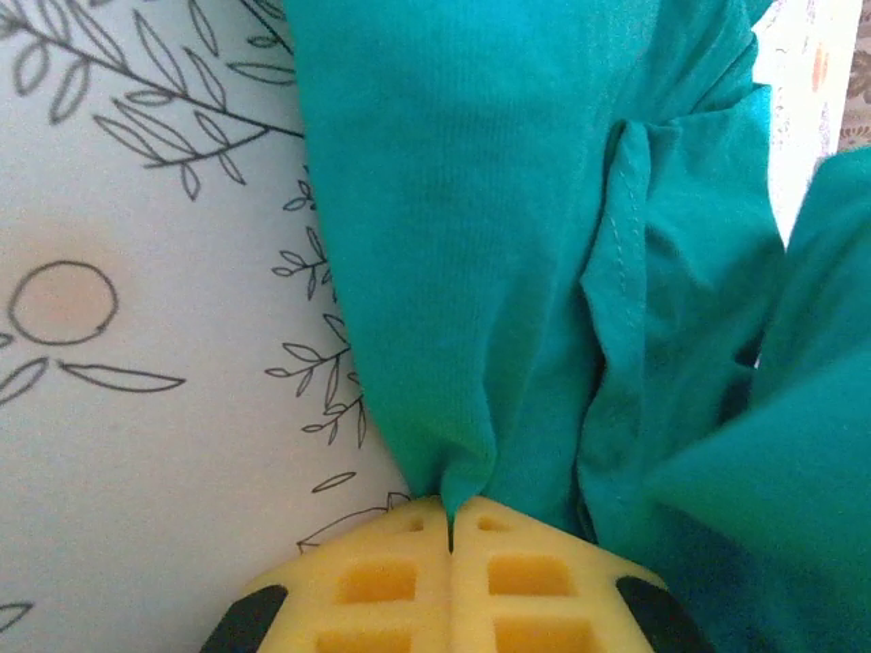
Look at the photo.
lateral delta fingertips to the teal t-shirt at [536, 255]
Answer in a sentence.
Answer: For the fingers to line up with the teal t-shirt at [536, 255], the hand should shift 0.011 m right.
